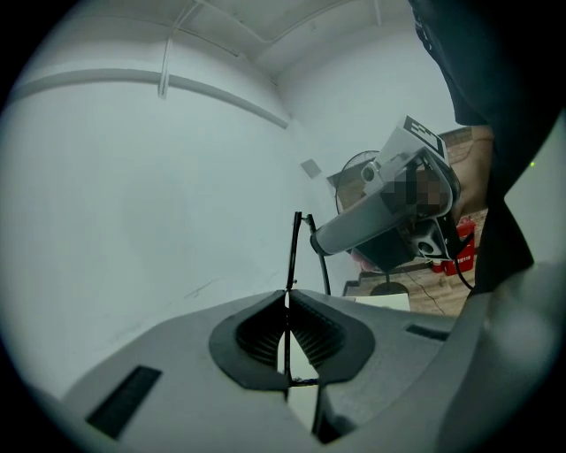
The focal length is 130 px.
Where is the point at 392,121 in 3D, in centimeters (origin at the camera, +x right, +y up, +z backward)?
(111.7, 107.2, -94.1)

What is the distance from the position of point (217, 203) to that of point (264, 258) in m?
0.364

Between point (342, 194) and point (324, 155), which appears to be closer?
point (324, 155)

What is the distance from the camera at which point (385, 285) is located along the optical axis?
126.3 cm

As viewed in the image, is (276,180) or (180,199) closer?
(180,199)

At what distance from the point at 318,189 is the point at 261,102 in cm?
107.9

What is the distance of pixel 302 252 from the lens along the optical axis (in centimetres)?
95.6

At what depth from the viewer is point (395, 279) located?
1.286m

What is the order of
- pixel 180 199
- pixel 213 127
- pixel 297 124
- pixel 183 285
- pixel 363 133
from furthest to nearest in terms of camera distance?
1. pixel 297 124
2. pixel 363 133
3. pixel 213 127
4. pixel 180 199
5. pixel 183 285

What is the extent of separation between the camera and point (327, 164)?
53.55 inches

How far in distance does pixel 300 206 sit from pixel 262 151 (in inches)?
21.06

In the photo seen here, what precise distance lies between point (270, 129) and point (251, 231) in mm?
1012

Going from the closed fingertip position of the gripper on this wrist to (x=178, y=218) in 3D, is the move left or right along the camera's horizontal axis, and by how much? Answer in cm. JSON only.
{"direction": "left", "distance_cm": 39.5}

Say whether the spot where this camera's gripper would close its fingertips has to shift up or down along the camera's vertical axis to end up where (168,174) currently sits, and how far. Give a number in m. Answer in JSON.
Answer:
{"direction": "up", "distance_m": 0.248}

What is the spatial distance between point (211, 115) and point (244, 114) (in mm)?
342

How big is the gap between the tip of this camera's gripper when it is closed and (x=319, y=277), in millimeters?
1038

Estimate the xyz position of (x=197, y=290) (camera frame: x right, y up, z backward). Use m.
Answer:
(-0.312, -0.237, -0.403)

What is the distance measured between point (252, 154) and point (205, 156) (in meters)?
0.346

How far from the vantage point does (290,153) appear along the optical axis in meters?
1.269

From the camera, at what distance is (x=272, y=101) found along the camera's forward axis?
118.4 cm

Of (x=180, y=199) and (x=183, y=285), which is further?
(x=180, y=199)

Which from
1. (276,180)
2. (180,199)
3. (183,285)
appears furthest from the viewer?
(276,180)

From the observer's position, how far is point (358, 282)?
1.509 meters

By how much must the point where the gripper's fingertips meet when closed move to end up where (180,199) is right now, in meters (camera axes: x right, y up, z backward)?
(-0.403, 0.151, -0.321)

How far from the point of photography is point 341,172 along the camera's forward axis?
1.455 meters

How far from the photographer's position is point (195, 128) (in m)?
0.517

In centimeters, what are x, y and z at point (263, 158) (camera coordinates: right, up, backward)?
(-15.2, 47.5, -89.4)
